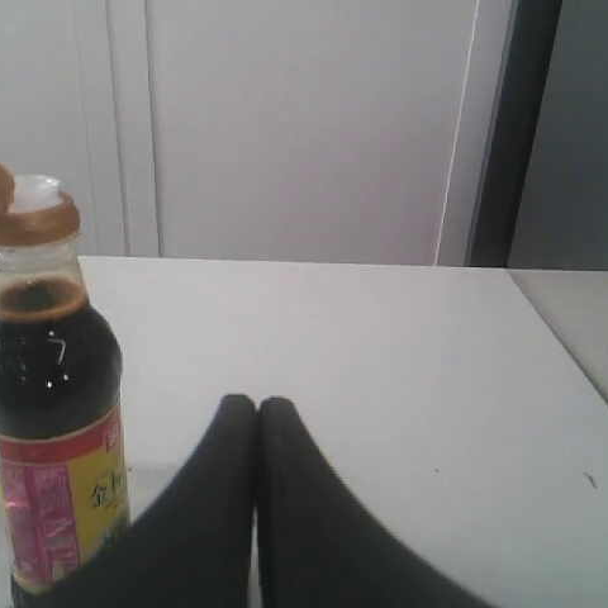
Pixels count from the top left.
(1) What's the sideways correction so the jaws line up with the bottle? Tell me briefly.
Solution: The off-center distance of the bottle from the gripper centerline is 3.4 inches left.
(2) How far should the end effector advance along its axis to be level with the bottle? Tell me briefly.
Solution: The remaining forward travel before the fingers are even with the bottle is 5.2 inches.
